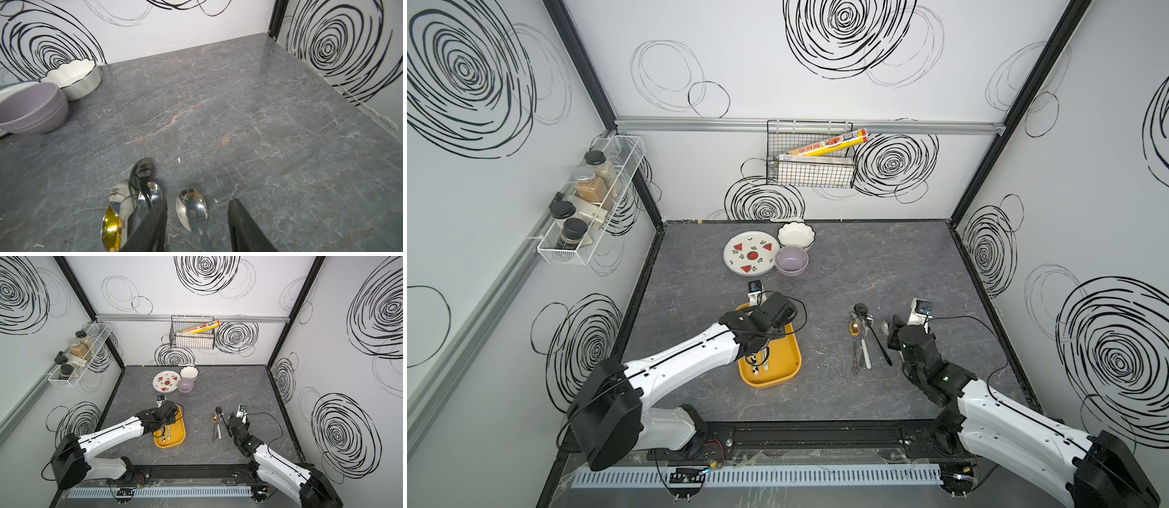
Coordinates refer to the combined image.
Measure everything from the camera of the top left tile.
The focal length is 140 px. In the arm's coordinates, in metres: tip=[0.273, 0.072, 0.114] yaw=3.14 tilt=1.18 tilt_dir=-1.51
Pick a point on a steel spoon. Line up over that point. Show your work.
Steel spoon: pixel (191, 209)
Where the gripper would land: (210, 229)
Gap right in the picture ≈ -0.022 m
Gap up in the picture ≈ 0.018 m
Picture right, in the arm's axes = (cos(yaw), sin(yaw)) = (cos(3.14), sin(3.14)) = (-1.000, 0.002)
Picture up, in the arm's axes = (-sin(yaw), cos(yaw)) = (-0.002, -1.000)
Move = gap right × picture right + gap up × picture up = -0.022 × (-1.000, 0.002) + 0.018 × (-0.002, -1.000) = (0.022, -0.018) m
Target = tip + move = (0.273, 0.072) + (0.022, -0.018) = (0.295, 0.054) m
Distance to move = √(0.022² + (-0.018)²) = 0.028 m
Lined up to begin with (within 0.02 m)? 0.028 ≥ 0.02, so no
